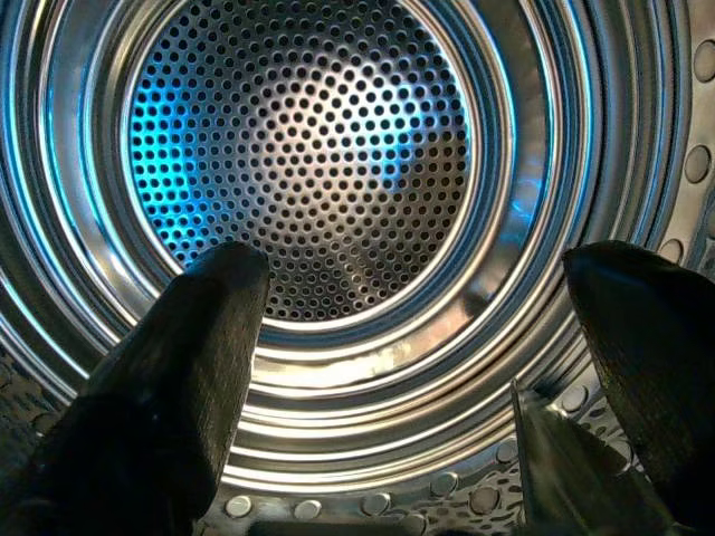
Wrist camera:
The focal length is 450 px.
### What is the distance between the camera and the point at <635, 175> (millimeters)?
334

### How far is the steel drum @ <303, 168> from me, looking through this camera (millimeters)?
441

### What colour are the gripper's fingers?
The gripper's fingers are black.

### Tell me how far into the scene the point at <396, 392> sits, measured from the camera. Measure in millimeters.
422

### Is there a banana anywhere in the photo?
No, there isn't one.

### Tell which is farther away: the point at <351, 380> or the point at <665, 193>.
point at <351, 380>

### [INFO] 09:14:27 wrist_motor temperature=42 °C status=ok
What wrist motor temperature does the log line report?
The log line reports a wrist motor temperature of 42 °C.

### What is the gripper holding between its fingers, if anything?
The gripper isn't holding anything between its fingers.

